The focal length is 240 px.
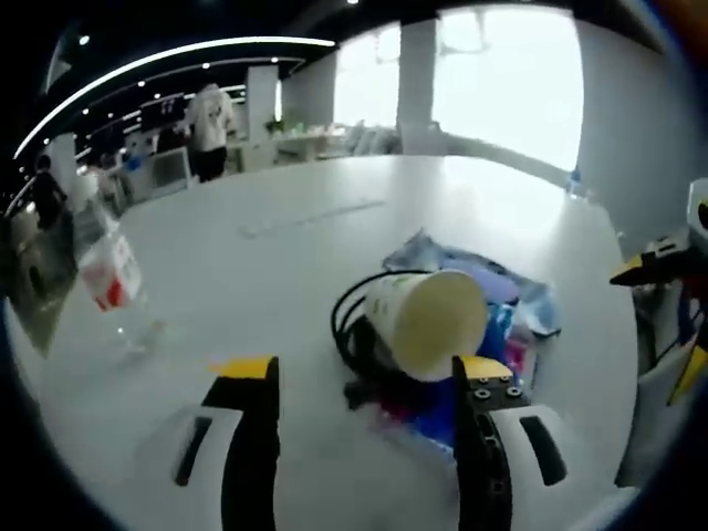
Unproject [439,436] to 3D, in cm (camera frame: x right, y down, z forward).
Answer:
(4.4, 10.2, 10.2)

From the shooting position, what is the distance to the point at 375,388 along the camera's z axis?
145 mm

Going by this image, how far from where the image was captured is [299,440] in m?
0.116

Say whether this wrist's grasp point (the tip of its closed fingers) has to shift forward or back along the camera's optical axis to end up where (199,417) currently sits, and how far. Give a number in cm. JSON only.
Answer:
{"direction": "back", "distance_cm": 7.2}

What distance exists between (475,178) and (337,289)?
85.1 centimetres

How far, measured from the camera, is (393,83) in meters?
2.630

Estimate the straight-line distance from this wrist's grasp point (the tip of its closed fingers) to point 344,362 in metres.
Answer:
0.060

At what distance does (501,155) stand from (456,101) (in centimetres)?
82.4

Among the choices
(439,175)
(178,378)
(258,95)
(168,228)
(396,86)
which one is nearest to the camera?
(178,378)

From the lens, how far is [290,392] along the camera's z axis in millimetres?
148

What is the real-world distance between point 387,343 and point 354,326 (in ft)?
0.255

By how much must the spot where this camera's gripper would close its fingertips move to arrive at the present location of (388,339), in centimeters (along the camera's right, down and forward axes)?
(1.6, -0.7, -0.1)

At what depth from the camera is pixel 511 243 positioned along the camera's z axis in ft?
1.197

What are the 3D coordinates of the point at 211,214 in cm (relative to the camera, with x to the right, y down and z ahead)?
(-33.4, -10.1, 43.3)

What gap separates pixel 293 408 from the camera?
0.136 meters

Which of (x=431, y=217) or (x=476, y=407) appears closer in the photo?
(x=476, y=407)

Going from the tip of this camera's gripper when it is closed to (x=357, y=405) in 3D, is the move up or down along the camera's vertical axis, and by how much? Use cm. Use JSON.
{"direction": "down", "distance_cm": 5.2}

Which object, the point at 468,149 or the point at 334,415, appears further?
the point at 468,149

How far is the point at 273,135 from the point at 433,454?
360.2cm

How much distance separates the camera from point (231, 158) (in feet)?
8.030

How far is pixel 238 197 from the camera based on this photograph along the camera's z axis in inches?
20.75

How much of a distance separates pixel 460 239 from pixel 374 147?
2.108 m

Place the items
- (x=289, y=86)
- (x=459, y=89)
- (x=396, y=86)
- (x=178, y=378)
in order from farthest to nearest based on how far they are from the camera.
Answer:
(x=289, y=86), (x=396, y=86), (x=459, y=89), (x=178, y=378)

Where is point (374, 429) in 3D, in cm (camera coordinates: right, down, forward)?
(0.7, 11.3, 12.7)

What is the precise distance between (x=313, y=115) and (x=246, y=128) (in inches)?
61.76

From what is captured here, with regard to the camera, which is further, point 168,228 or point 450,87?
point 450,87

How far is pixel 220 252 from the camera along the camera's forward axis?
0.304 metres
